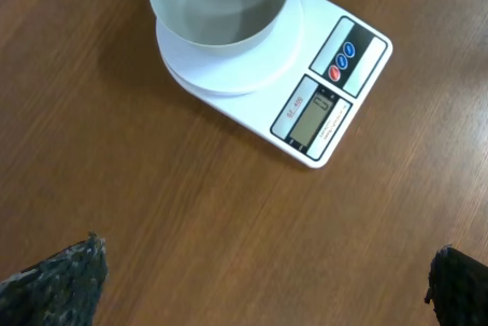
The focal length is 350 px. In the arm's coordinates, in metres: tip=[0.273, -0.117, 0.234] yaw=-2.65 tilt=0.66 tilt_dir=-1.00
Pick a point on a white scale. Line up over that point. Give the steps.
White scale: pixel (290, 87)
Going straight down, the gripper lands at: (289, 227)
Gap right in the image ≈ 0.002 m
Gap up in the image ≈ 0.133 m
Image right, in the arm's axes = (cos(yaw), sin(yaw)) = (cos(-2.65), sin(-2.65)) = (-0.882, -0.472)
Image up, in the arm's axes = (-sin(yaw), cos(yaw)) = (0.472, -0.882)
Move = gap right × image right + gap up × image up = 0.002 × (-0.882, -0.472) + 0.133 × (0.472, -0.882) = (0.061, -0.118) m
New position = tip + move = (0.273, -0.117) + (0.061, -0.118) = (0.334, -0.235) m
Distance to move = √(0.061² + (-0.118)²) = 0.133 m
Lined up to begin with (within 0.02 m)? 0.133 ≥ 0.02, so no
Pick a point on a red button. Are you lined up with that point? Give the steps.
Red button: pixel (333, 73)
Going straight down, the gripper lands at: (289, 227)
Gap right in the image ≈ 0.044 m
Gap up in the image ≈ 0.149 m
Image right, in the arm's axes = (cos(yaw), sin(yaw)) = (cos(-2.65), sin(-2.65)) = (-0.882, -0.472)
Image up, in the arm's axes = (-sin(yaw), cos(yaw)) = (0.472, -0.882)
Move = gap right × image right + gap up × image up = 0.044 × (-0.882, -0.472) + 0.149 × (0.472, -0.882) = (0.032, -0.152) m
New position = tip + move = (0.273, -0.117) + (0.032, -0.152) = (0.305, -0.269) m
Distance to move = √(0.032² + (-0.152)²) = 0.155 m
Lined up (within 0.02 m)? 0.155 ≥ 0.02, so no
